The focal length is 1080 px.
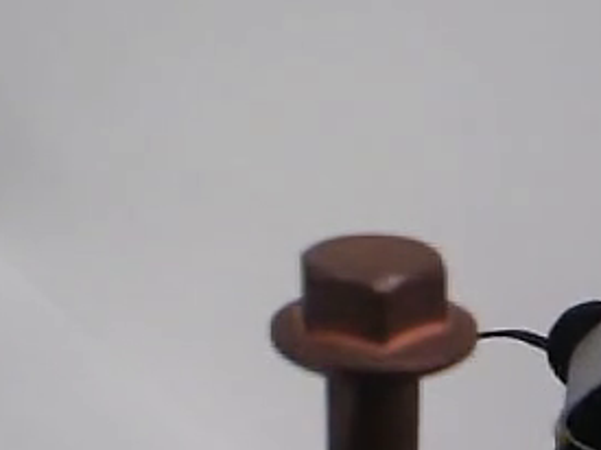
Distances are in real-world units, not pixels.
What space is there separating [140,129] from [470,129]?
259mm

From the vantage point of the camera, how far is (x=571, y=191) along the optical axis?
76.4 centimetres

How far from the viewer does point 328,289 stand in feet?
0.314

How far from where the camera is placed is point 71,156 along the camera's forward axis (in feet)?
2.867

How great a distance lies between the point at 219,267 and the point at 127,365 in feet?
0.366

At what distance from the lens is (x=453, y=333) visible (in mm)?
100

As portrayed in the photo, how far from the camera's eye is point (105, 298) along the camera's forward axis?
2.853 ft

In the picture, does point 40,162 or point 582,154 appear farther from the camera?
point 40,162

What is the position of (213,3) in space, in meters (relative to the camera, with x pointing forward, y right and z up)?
(0.834, -0.066, 0.169)

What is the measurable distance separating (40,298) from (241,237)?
0.174 m

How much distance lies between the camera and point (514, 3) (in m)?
0.771

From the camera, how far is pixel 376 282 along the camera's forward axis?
0.306 ft

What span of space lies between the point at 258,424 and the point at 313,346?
29.62 inches

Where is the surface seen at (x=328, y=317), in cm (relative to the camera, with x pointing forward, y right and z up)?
(9.7, 0.3, -0.8)

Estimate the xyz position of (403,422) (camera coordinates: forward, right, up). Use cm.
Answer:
(9.9, 0.9, -1.8)

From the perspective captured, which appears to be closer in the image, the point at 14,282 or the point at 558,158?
the point at 558,158

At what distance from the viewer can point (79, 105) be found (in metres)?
0.870

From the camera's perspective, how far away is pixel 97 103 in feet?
2.839

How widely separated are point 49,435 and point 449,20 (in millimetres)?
400

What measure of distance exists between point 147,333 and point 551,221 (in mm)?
328

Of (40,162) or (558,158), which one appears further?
(40,162)
